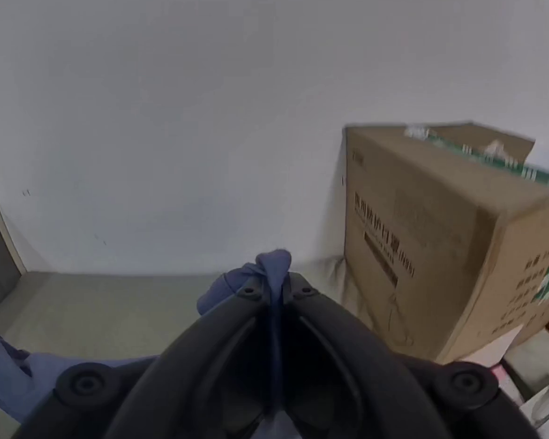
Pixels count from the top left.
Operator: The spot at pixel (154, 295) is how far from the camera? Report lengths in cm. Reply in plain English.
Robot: Looking through the camera, the spot at pixel (154, 295) is about 87.5 cm away.
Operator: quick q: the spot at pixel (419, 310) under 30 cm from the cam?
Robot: No.
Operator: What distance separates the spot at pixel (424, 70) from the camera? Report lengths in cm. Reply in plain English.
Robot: The spot at pixel (424, 70) appears at a camera distance of 70.1 cm.
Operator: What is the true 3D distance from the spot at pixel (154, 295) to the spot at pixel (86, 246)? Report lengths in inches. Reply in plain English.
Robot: A straight line from the spot at pixel (154, 295) to the spot at pixel (86, 246) would be 14.4 in long.
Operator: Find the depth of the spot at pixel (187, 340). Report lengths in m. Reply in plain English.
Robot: Measured from the camera, the spot at pixel (187, 340) is 0.070 m away.
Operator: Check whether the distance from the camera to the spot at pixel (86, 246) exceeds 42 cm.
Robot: Yes.
